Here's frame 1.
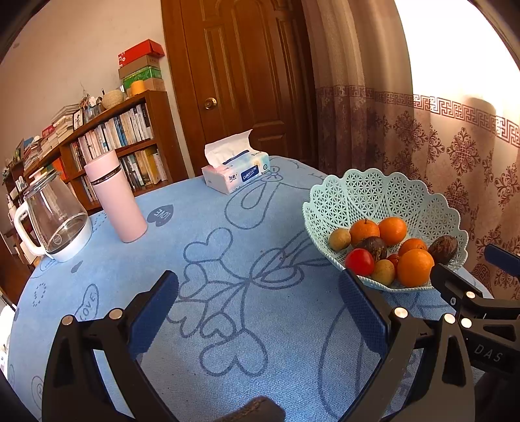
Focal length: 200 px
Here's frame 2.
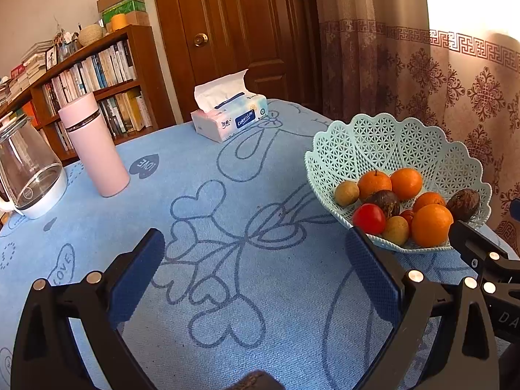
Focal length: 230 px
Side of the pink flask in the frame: left.
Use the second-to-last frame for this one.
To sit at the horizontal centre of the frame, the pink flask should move right.
